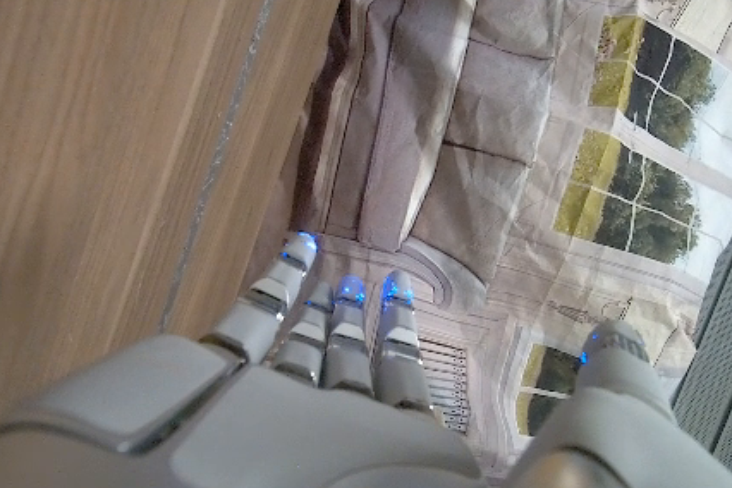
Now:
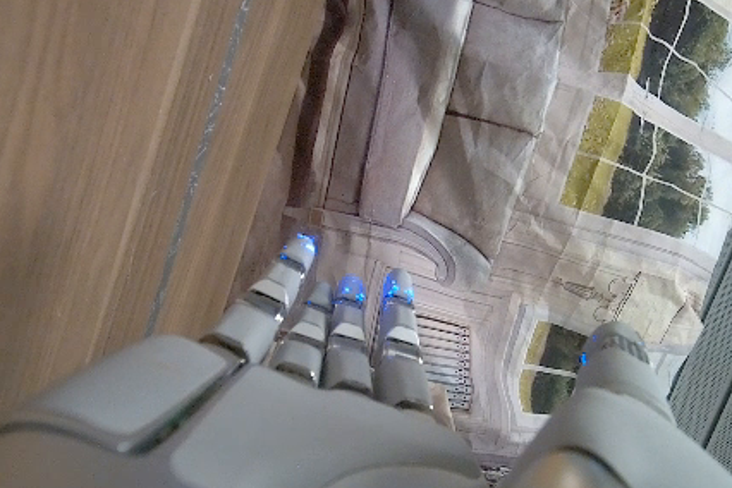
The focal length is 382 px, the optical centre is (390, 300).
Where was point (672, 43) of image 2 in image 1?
[658, 79]
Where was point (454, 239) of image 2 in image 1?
[451, 263]
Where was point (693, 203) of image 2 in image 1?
[682, 230]
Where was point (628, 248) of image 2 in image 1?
[619, 273]
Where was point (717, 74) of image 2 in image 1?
[702, 108]
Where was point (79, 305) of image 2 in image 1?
[90, 330]
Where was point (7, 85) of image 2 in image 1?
[39, 134]
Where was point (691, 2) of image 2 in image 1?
[675, 42]
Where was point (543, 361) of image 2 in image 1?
[539, 384]
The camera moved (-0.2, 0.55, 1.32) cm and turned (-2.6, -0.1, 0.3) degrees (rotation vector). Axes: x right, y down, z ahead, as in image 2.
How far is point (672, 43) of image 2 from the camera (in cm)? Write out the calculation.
Same point in image 1: (658, 79)
Lens distortion: small, but non-square pixels can throw off triangulation
Depth by eye ≈ 59.6 cm
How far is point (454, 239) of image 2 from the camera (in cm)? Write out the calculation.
Same point in image 1: (451, 263)
Lens distortion: small
With the camera's turn undone = (451, 263) rotated by (2.6, 0.1, -0.3) degrees = (452, 245)
Parallax in y = 245 - 239 = 6 px, too small to triangulate
Depth by eye ≈ 64.7 cm
